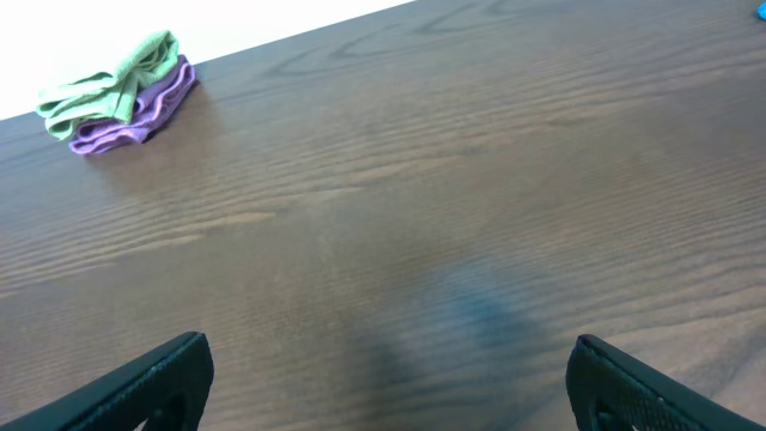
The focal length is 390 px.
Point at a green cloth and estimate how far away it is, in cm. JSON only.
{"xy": [93, 95], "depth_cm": 37.6}
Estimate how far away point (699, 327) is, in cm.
20.1
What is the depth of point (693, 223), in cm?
24.2
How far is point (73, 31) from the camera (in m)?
0.515
